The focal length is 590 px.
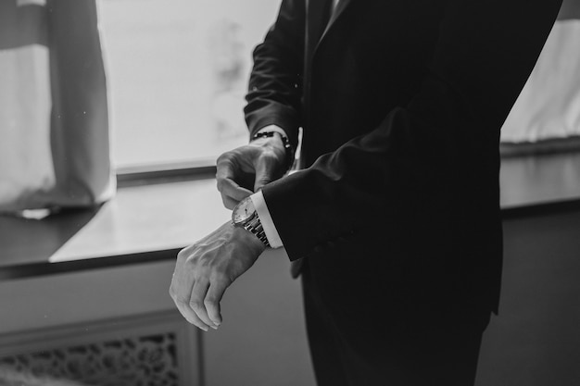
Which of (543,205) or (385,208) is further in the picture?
(543,205)

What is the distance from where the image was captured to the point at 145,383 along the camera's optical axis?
54.4 inches

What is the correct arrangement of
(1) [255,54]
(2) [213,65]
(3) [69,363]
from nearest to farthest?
(1) [255,54], (3) [69,363], (2) [213,65]

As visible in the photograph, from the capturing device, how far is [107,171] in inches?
59.5

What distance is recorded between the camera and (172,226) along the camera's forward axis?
55.8 inches

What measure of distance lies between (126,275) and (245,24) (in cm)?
79

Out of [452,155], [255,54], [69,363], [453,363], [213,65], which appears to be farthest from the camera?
[213,65]

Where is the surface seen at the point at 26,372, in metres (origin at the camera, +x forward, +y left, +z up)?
(1.30, 0.58, -0.39)

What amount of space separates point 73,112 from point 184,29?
1.31 ft

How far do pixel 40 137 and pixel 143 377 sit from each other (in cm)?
61

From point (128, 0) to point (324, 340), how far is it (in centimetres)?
106

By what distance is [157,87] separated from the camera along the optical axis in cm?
166

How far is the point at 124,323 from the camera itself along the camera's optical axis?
134 cm

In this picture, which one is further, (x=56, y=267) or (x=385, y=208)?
(x=56, y=267)

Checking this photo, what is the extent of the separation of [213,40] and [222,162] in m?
0.86

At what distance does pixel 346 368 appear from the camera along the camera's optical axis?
0.95m

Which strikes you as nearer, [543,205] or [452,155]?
[452,155]

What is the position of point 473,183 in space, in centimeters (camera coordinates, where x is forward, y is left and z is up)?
(82, -25, 1)

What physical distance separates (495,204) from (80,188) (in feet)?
3.34

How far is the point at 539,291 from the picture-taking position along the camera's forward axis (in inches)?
62.3

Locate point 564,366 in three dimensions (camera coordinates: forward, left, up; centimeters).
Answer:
(164, -76, -48)

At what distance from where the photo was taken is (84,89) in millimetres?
1431

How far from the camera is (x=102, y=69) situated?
1448 mm
